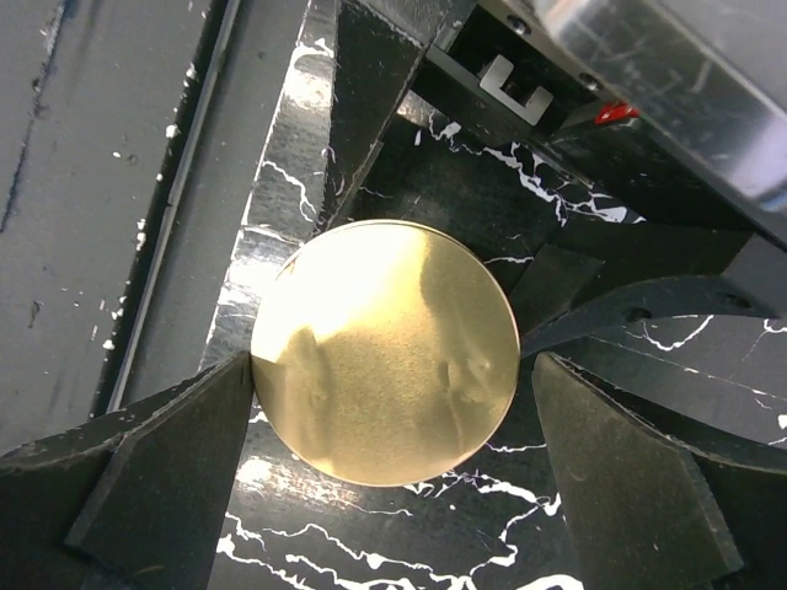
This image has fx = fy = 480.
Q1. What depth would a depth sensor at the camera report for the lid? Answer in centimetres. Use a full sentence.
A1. The z-distance from the camera to the lid is 14 cm.

